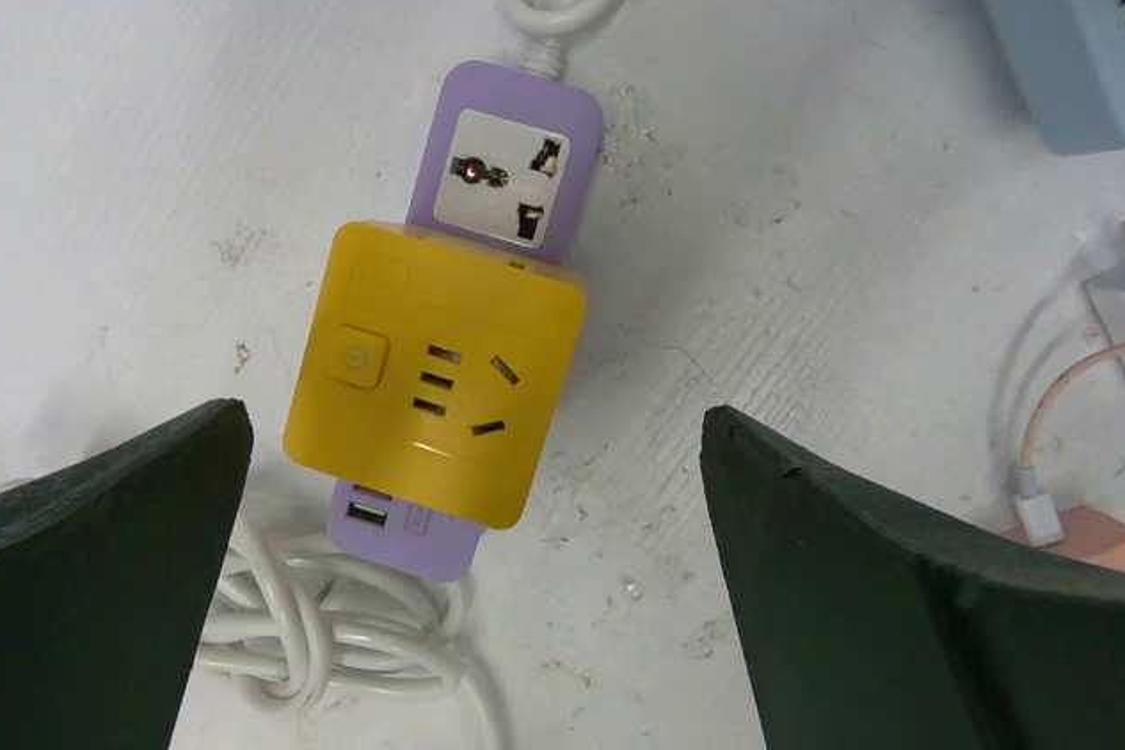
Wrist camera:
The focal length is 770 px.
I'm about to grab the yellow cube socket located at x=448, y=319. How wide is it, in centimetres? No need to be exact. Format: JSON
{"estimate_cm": 6}

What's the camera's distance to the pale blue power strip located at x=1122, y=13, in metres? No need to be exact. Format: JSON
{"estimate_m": 0.19}

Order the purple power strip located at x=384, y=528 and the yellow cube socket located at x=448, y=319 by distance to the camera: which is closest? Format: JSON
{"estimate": "yellow cube socket"}

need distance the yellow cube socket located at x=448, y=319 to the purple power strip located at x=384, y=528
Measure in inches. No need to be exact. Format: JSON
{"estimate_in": 4}

